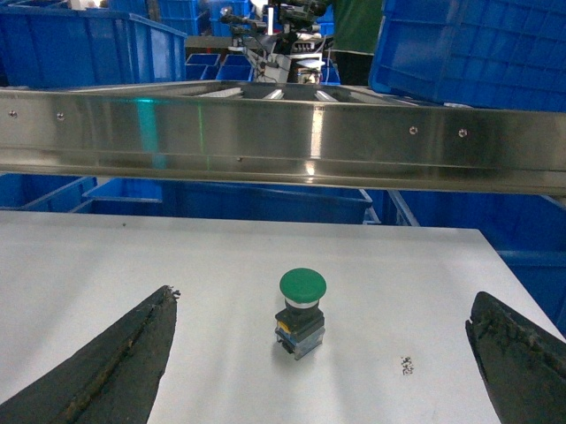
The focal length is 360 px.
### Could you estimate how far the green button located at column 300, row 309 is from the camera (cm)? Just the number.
28.5

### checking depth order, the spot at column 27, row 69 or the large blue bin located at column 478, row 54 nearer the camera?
large blue bin located at column 478, row 54

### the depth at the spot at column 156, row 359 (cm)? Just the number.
8.8

